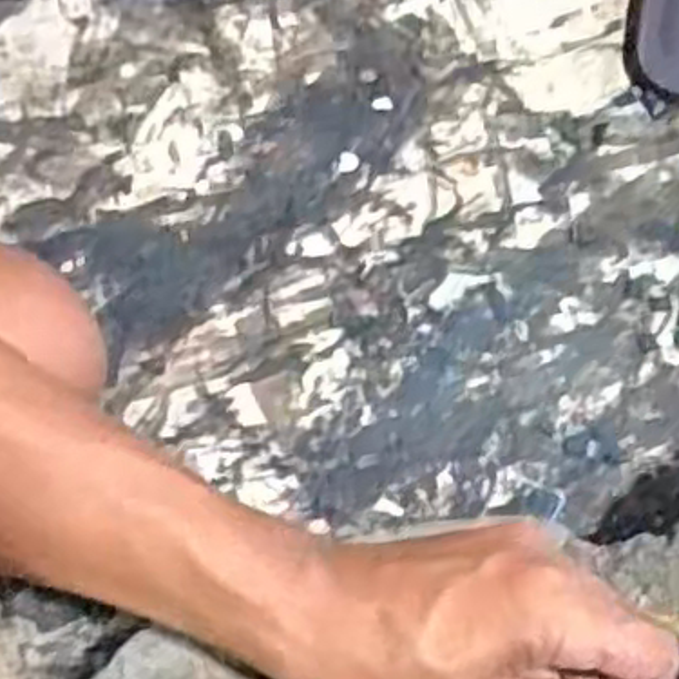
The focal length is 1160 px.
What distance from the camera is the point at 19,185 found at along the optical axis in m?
0.619

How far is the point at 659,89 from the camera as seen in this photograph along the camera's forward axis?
24.53 inches

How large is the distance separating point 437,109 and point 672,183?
0.438ft

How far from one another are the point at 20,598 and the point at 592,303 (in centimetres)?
30.3

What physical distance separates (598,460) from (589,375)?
1.71 inches

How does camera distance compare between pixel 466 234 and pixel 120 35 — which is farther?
pixel 120 35

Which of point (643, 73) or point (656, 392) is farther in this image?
point (643, 73)

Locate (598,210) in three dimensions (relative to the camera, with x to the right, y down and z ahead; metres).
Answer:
(0.135, -0.067, 0.592)

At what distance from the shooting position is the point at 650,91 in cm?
62.3

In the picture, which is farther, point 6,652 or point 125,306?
point 125,306

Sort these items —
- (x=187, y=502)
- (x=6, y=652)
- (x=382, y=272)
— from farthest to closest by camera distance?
(x=382, y=272) → (x=6, y=652) → (x=187, y=502)

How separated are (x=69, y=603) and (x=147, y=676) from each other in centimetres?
11.1

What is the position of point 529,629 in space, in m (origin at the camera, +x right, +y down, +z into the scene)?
(0.058, 0.089, 0.357)

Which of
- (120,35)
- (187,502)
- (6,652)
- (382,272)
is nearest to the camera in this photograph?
(187,502)

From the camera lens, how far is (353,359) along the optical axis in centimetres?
56.2

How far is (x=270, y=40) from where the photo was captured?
65.4 centimetres

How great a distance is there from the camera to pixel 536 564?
0.367 metres

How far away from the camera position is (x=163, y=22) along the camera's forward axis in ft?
2.168

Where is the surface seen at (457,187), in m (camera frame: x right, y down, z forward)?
(0.063, -0.081, 0.607)

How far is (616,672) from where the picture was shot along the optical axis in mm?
364

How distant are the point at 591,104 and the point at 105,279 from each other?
0.908ft

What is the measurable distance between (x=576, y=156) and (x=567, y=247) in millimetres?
56

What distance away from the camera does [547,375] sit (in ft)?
1.831
